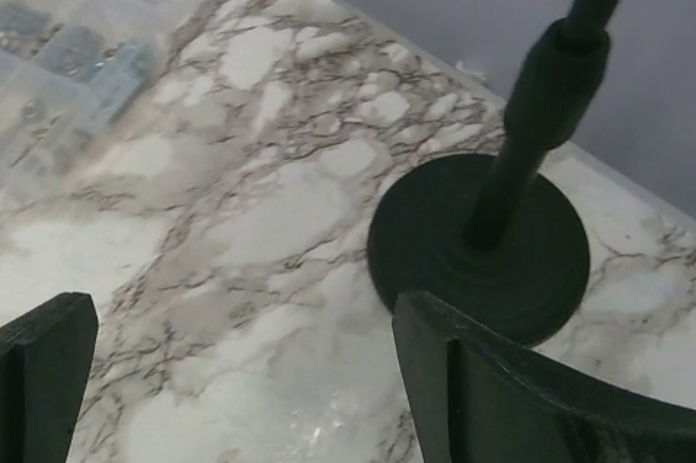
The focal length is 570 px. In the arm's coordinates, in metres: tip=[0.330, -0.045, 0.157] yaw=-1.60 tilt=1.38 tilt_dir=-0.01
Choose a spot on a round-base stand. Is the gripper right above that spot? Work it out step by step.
Round-base stand: at (476, 258)
Spot straight below the gripper: (296, 416)
Gap right in the image ≈ 0.094 m
Gap up in the image ≈ 0.070 m
Image right, in the arm's axes = (cos(yaw), sin(yaw)) = (cos(-1.60), sin(-1.60)) = (-0.029, -1.000)
Image up, in the arm's axes = (-sin(yaw), cos(yaw)) = (1.000, -0.029)
Move = gap right * image right + gap up * image up = 0.094 * (-0.029, -1.000) + 0.070 * (1.000, -0.029) = (0.067, -0.096) m
Target = tip + move = (0.330, -0.045) + (0.067, -0.096) = (0.397, -0.141) m
Distance to move = sqrt(0.067^2 + (-0.096)^2) = 0.117 m
Lined up (within 0.02 m)? 0.117 >= 0.02, so no
